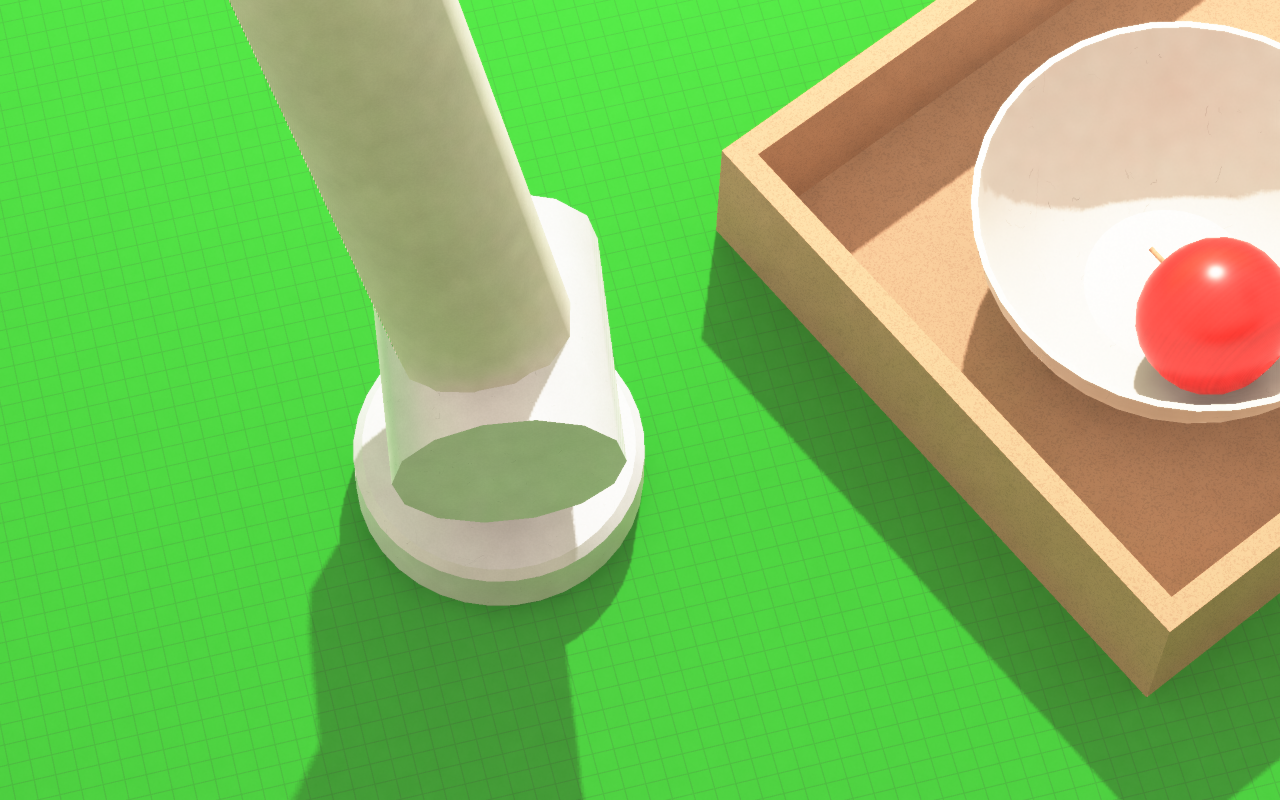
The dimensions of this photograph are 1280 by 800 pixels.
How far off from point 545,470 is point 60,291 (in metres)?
0.29

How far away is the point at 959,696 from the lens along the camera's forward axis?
1.76 meters

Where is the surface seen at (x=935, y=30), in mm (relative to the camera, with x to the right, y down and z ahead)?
(135, -169, 1829)

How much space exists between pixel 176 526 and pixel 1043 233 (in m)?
0.42

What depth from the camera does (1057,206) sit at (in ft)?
6.08

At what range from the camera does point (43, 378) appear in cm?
182.5

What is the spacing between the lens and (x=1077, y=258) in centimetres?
185.3

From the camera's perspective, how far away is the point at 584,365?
166.2 cm

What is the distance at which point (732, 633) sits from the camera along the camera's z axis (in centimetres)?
177.6

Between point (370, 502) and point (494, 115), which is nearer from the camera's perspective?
point (494, 115)

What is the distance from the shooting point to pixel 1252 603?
1767 millimetres

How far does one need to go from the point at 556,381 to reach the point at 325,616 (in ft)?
0.64

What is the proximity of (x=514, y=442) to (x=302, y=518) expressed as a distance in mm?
180

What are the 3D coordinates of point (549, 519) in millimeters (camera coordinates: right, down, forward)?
(-40, 53, 1760)

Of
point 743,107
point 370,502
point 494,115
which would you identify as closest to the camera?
point 494,115

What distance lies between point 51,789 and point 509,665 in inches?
8.16

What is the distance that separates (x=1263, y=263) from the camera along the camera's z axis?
1.78m

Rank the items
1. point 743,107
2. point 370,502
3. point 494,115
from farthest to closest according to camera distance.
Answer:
point 743,107, point 370,502, point 494,115

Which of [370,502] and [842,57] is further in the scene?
[842,57]

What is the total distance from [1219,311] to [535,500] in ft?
1.04

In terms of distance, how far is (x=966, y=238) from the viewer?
1.86 m

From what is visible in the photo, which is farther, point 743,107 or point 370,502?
point 743,107

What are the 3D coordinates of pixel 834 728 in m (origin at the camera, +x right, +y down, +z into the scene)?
(0.086, 0.145, 1.757)
